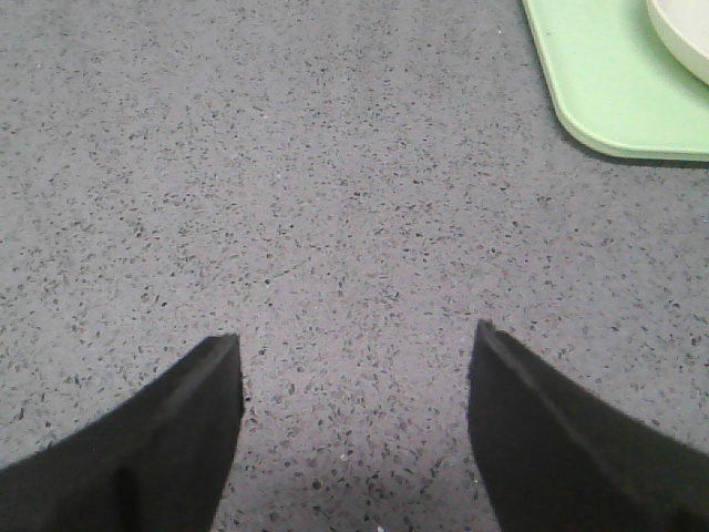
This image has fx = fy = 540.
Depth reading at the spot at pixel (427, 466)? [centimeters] Around 19.8 centimetres
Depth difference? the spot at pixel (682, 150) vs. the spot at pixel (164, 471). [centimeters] Around 20.8 centimetres
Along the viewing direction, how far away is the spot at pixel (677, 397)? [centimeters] Around 22.0 centimetres
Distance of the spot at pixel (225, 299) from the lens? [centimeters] Around 23.3 centimetres
